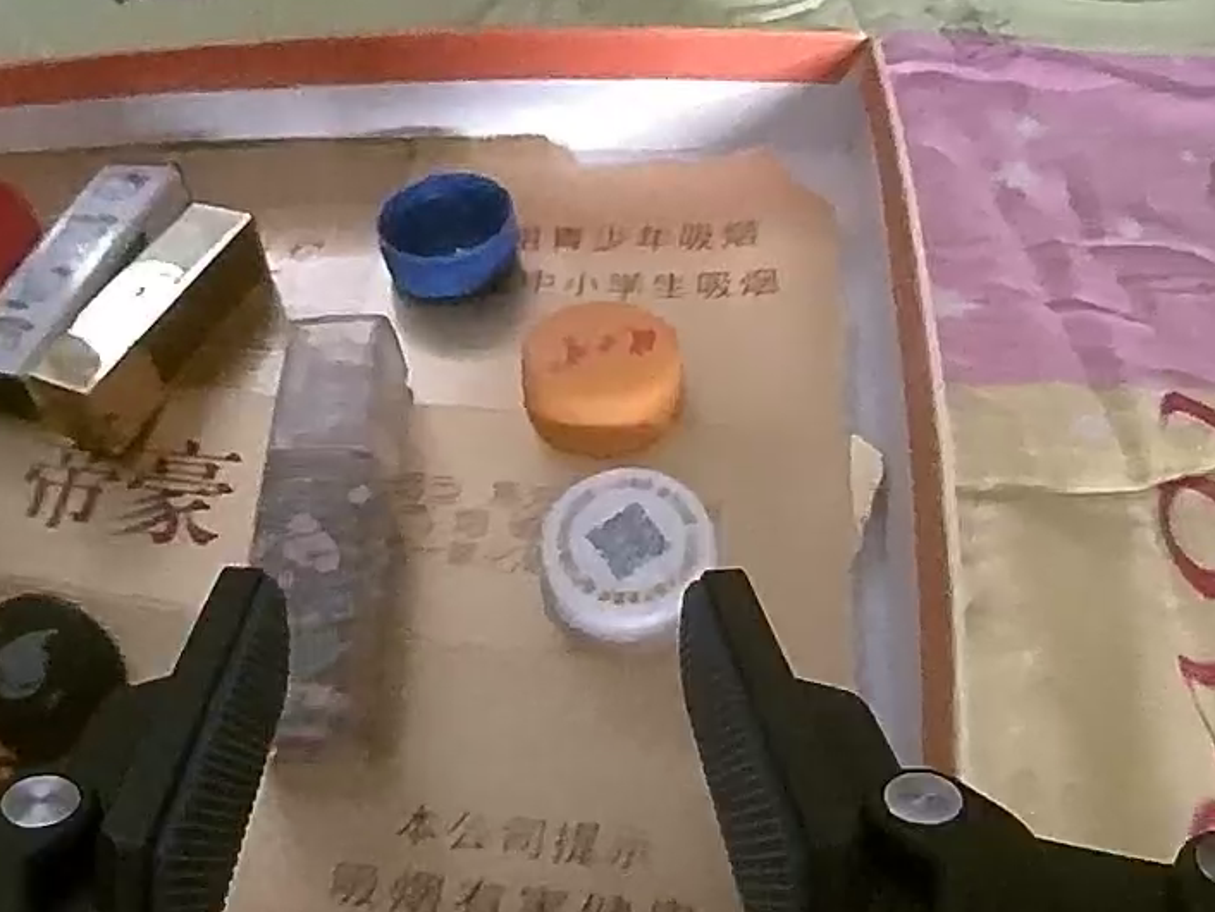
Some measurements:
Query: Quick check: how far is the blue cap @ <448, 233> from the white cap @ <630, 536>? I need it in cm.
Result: 8.8
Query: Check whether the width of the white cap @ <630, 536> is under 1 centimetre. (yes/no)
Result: No
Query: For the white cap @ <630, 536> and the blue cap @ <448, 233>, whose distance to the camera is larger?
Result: blue cap
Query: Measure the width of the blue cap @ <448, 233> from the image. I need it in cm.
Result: 2.9
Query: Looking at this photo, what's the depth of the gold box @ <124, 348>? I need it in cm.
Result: 20.4
